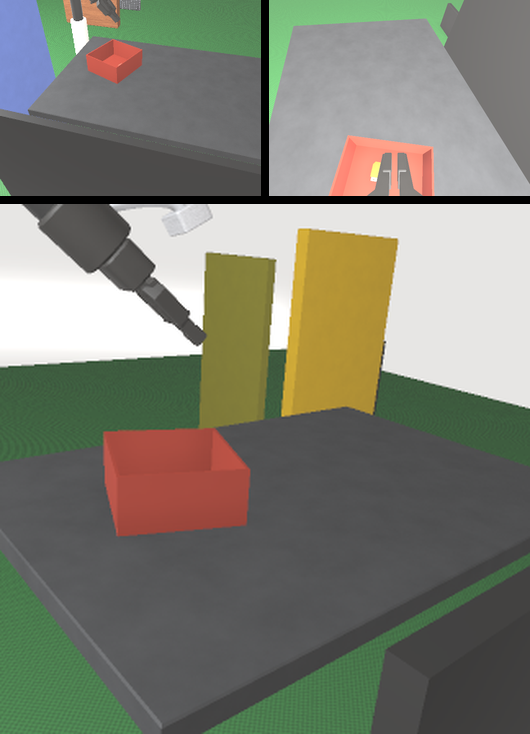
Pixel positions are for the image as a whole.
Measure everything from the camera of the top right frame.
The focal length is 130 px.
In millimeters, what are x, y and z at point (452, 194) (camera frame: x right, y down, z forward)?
(114, 210, 285)

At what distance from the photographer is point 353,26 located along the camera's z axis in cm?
56.8

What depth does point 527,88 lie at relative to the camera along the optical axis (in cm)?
43.9

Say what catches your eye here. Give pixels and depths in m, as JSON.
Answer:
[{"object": "plug", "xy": [375, 171], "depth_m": 0.286}, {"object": "bin", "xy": [372, 152], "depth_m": 0.314}]

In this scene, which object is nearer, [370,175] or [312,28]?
[370,175]

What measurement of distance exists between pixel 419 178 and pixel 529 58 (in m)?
0.493

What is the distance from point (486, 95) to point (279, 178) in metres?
0.746

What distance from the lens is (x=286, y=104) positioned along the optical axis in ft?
1.182

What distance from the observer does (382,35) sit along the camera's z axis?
1.813 feet

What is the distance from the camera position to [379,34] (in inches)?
21.79

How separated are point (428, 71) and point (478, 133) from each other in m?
0.245

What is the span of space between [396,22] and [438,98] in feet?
1.395

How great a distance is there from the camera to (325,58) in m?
0.460

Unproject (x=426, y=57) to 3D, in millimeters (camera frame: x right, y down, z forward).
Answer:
(104, -153, 503)

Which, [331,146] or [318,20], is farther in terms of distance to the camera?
[318,20]

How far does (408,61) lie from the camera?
486 millimetres

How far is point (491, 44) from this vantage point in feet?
1.754

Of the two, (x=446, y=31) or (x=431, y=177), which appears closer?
(x=431, y=177)
